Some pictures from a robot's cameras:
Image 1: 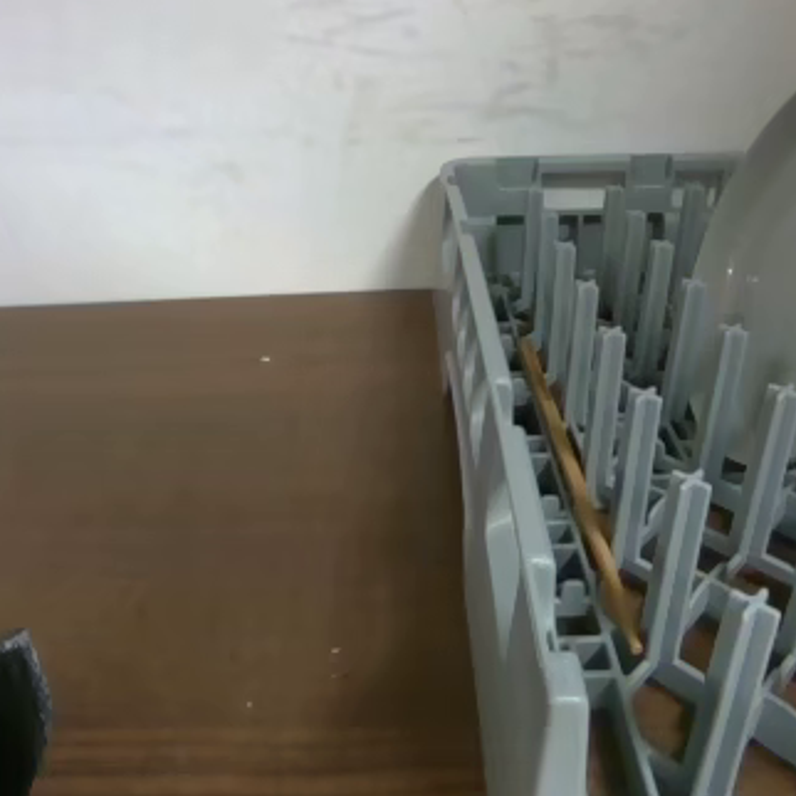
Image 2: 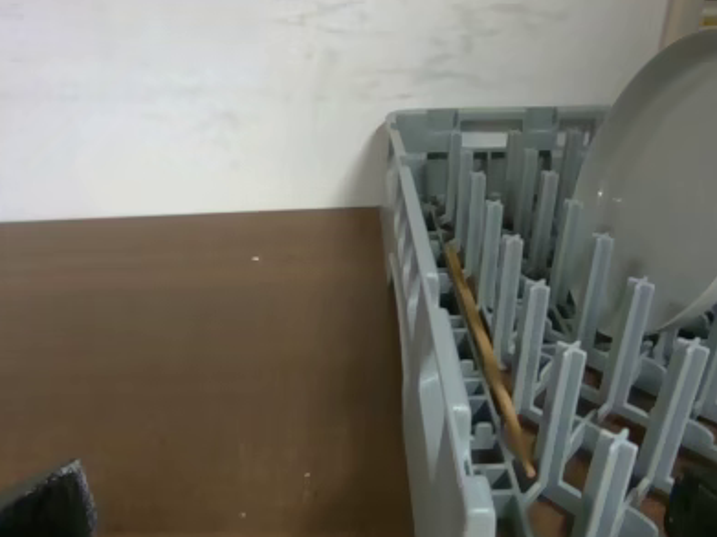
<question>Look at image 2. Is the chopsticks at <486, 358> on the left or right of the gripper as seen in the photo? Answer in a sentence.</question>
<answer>Compared with the jaws, the chopsticks at <486, 358> is off to the right.</answer>
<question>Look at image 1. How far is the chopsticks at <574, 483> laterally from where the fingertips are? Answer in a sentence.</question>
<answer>The lateral move that lines the hand up with the chopsticks at <574, 483> is 7cm right.</answer>
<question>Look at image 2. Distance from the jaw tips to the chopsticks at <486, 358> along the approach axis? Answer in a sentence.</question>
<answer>The along-axis distance from the fingertips to the chopsticks at <486, 358> works out to 24cm.</answer>
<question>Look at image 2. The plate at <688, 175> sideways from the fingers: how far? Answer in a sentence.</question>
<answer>The left/right displacement of the plate at <688, 175> relative to the tool tip is 19cm right.</answer>
